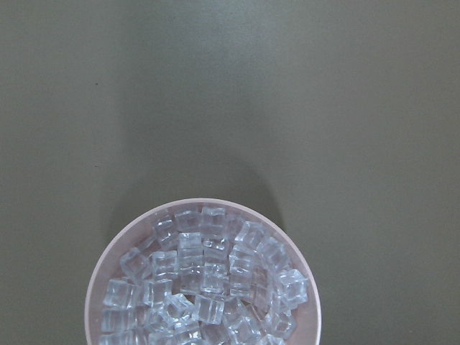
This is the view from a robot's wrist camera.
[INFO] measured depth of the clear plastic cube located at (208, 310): 12.8 inches
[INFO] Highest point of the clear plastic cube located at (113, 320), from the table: 3.0 inches
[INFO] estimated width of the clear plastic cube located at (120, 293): 1.2 inches
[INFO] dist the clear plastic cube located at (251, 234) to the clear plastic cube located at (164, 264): 3.5 inches
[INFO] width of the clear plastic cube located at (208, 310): 1.1 inches
